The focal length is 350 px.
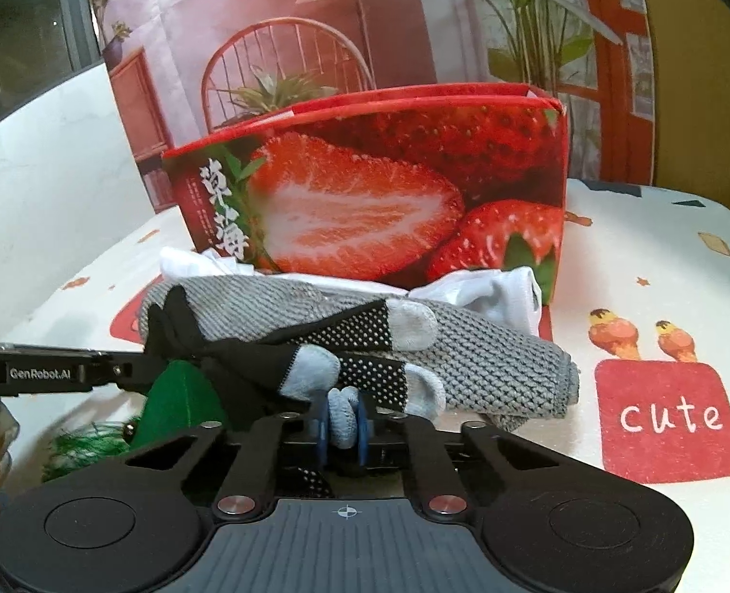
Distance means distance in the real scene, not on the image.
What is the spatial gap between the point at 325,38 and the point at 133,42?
1.810 ft

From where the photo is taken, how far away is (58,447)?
0.17 metres

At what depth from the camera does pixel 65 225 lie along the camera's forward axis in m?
0.88

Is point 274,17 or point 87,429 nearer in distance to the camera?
point 87,429

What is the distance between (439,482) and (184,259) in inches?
10.65

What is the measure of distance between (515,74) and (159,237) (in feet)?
2.05

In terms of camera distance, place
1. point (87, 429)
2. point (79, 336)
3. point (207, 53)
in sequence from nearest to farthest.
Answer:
point (87, 429) < point (79, 336) < point (207, 53)

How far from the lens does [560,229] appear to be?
18.4 cm

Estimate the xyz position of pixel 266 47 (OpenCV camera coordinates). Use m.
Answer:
(-0.184, -0.497, 0.567)

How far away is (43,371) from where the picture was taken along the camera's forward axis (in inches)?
4.52

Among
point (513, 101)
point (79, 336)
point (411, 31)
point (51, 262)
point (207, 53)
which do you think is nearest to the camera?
point (513, 101)

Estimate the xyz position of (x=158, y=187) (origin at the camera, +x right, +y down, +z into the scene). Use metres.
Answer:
(-0.584, -0.322, 0.874)

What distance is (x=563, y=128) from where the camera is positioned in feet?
0.49

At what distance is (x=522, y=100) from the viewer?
151 mm

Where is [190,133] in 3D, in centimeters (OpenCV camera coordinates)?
(-42.0, -40.7, 73.9)

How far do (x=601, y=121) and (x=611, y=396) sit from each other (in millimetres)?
531

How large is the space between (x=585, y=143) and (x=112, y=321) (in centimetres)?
71.5

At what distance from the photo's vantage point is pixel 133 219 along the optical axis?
3.433ft

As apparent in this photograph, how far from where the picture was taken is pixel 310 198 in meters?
0.23

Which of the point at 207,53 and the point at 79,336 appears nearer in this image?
the point at 79,336

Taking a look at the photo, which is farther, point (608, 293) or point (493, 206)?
point (608, 293)

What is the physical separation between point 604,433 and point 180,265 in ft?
1.01

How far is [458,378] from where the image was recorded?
5.73 inches
